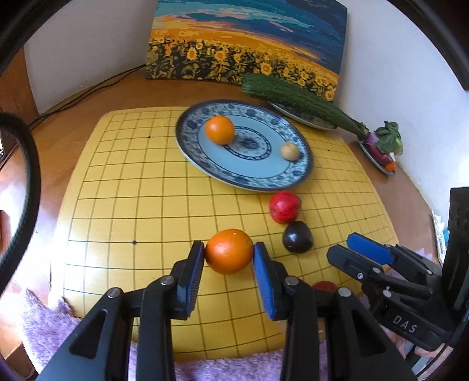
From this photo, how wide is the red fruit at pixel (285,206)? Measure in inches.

1.1 in.

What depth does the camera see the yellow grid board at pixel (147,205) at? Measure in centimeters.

15.1 cm.

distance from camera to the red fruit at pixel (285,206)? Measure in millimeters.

147 mm.

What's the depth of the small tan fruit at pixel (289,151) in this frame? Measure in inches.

7.9 in.

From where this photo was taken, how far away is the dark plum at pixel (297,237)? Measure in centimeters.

13.9 cm.

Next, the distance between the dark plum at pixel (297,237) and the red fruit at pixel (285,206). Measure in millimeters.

28 mm.

